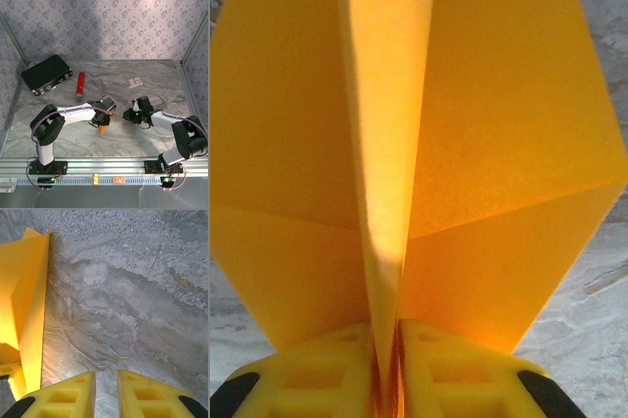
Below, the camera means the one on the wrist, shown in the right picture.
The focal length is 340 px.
the orange-yellow paper plane at (274, 157) left/right of gripper = Left.
the orange-yellow paper plane at (274, 157) above/below tool axis (wrist cam) = Up 2 inches.
